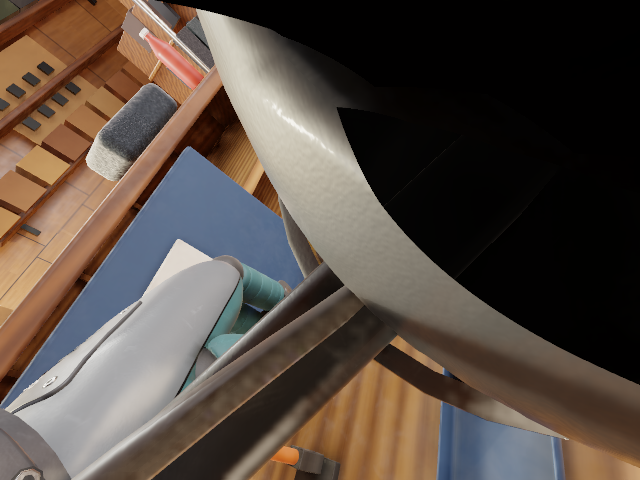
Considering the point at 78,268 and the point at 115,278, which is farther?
the point at 115,278

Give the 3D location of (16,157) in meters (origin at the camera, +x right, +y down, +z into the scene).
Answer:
(-2.506, -0.681, 2.546)

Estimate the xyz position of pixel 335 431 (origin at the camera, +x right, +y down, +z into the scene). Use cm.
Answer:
(2.6, 32.4, 52.1)

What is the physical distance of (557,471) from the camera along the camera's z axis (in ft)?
0.98

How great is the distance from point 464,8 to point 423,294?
1.9cm

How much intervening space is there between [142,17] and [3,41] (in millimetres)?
1431

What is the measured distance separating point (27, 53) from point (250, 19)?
3971 mm

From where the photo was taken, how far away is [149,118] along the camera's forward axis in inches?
35.89

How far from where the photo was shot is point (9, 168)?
250.2 centimetres

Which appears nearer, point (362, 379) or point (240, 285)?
point (240, 285)

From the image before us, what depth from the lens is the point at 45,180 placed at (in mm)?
2397

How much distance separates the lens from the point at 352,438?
19.46 inches

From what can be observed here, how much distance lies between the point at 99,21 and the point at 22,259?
255.4cm

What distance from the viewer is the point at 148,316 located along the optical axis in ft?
0.30

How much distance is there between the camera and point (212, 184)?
86.4 cm

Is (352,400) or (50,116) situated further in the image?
(50,116)

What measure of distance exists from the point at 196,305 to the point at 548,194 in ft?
0.32

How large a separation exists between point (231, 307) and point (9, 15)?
3.83m

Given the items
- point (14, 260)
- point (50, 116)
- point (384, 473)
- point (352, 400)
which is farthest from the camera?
point (50, 116)

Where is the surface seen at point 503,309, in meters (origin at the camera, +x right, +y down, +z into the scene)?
(0.020, 0.008, 0.034)

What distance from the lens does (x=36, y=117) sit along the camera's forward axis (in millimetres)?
2607

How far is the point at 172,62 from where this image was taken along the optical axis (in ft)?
3.79

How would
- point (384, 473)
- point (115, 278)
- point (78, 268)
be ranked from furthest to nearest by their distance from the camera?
point (115, 278), point (78, 268), point (384, 473)
